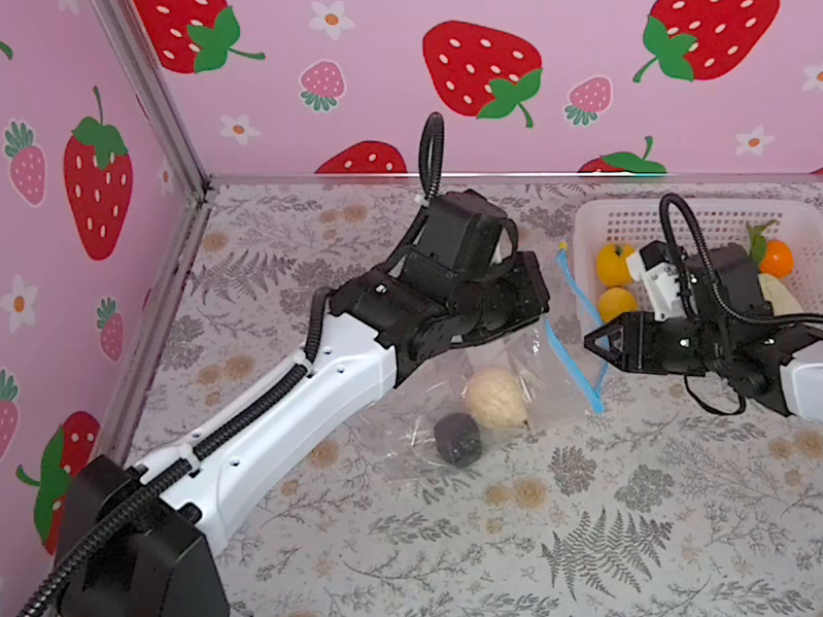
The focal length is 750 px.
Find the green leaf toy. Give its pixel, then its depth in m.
(760, 245), 1.067 m
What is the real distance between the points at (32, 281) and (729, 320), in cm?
76.7
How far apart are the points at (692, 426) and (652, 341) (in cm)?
21.4
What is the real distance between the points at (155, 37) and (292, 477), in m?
0.647
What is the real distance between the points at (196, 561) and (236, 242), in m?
0.803
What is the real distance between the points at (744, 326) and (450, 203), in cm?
31.5
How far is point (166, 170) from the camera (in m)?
1.205
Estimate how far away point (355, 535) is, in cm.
87.6
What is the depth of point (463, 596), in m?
0.835
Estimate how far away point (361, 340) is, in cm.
54.5
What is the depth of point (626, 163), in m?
1.261
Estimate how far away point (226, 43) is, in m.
1.088
